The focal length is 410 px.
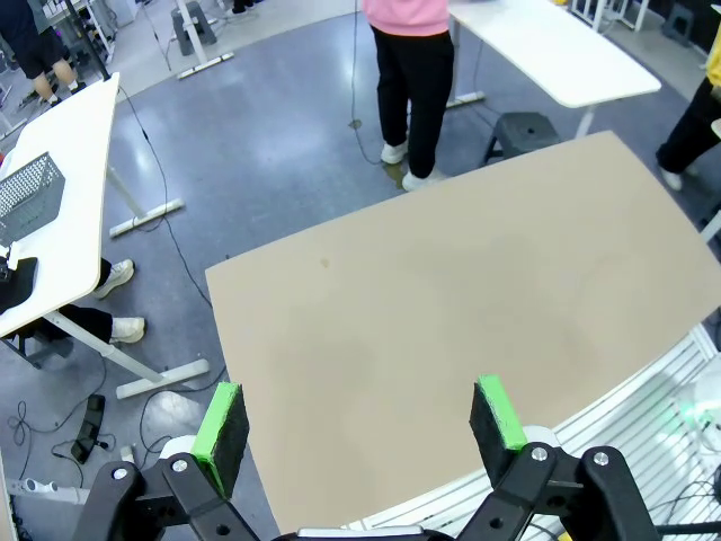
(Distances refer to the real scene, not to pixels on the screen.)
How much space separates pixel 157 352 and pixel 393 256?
1.41m

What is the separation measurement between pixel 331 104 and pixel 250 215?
0.97 meters

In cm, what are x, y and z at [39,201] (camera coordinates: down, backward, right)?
(-24.4, -100.2, -101.2)

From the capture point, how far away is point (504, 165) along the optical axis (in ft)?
3.15

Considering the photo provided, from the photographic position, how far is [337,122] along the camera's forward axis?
2375 mm

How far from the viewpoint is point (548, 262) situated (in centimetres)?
81.8

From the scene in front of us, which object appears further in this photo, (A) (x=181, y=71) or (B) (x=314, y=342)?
(A) (x=181, y=71)

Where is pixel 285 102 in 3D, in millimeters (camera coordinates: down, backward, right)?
(-1173, -2533, -492)

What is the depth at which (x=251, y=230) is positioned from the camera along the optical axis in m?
2.03

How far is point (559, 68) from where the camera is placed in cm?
118.5

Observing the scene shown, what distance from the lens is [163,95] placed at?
9.112 feet

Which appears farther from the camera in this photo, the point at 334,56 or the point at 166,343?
the point at 334,56

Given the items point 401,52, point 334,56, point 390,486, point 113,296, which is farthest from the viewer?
point 334,56

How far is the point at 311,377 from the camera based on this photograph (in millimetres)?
745

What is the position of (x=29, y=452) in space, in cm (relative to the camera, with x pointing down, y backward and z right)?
(91.8, -150.6, -173.8)

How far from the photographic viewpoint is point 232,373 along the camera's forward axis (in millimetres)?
756

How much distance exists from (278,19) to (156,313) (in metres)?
2.95

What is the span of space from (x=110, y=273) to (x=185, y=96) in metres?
1.61

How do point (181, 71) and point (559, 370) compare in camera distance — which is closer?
point (559, 370)

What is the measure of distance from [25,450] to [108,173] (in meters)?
1.56

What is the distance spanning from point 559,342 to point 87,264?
45.23 inches

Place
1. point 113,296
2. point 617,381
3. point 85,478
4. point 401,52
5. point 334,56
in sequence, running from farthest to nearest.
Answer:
point 334,56 > point 113,296 > point 85,478 > point 401,52 > point 617,381

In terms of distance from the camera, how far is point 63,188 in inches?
43.42
